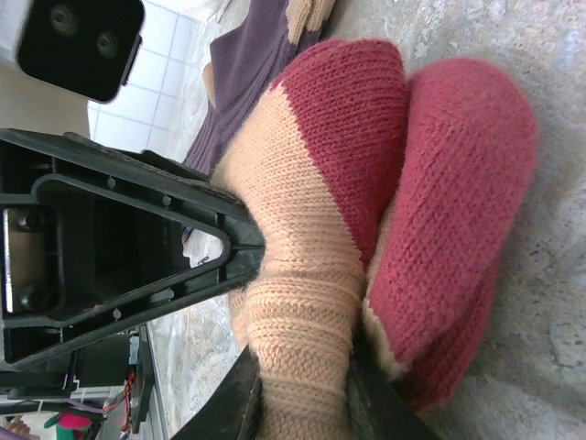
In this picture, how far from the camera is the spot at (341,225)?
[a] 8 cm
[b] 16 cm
a
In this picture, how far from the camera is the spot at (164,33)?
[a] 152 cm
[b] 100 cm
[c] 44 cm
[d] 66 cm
d
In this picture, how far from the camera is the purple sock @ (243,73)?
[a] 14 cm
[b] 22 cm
b
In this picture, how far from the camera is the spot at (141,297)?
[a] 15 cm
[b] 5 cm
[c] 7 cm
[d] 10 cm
d
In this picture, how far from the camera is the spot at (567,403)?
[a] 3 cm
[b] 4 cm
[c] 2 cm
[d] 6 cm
d
